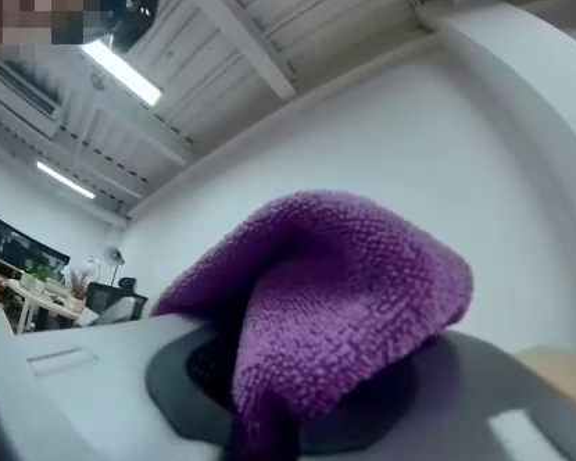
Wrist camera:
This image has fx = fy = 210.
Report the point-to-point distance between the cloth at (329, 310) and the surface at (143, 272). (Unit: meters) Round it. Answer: 3.2 m
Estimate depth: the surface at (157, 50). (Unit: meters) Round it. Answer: 1.4 m
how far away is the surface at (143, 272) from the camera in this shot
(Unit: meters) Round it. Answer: 2.5 m
